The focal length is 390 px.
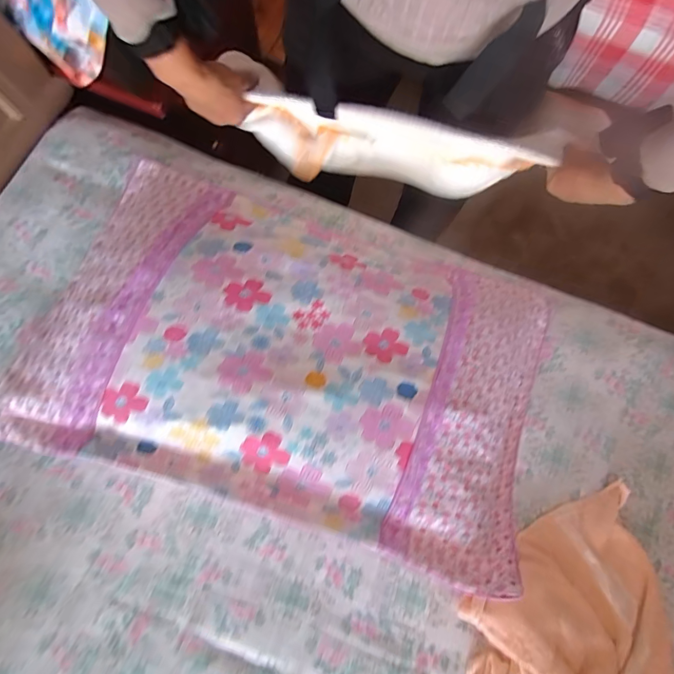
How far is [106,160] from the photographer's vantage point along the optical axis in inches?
26.51

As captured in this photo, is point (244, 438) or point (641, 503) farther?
point (641, 503)

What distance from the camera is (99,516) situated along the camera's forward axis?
0.553 meters

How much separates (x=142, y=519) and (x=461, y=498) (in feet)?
1.390

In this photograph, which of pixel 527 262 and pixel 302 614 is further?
pixel 527 262

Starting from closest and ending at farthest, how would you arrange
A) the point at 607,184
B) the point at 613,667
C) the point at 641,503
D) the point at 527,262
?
the point at 607,184 → the point at 613,667 → the point at 641,503 → the point at 527,262

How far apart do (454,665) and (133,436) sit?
0.503 meters

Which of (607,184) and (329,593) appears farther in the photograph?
(329,593)

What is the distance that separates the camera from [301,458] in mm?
470

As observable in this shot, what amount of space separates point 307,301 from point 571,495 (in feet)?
1.572

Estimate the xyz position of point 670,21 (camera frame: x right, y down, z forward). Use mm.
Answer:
(818, -773, 865)

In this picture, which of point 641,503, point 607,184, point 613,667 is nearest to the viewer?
point 607,184

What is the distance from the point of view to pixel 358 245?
637mm

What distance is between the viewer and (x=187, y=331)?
51.4 centimetres

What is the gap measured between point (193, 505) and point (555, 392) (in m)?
0.555

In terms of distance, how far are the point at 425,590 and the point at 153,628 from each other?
1.152 feet

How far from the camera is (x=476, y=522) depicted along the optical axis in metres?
0.455

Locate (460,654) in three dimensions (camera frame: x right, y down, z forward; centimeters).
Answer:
(16.5, 41.6, 49.6)

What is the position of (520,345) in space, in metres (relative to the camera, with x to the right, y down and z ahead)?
(0.276, 0.012, 0.552)

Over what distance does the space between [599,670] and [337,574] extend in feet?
1.143

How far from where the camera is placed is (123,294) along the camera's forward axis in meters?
0.530

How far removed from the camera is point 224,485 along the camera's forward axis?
0.476m

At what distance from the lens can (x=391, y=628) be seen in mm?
507
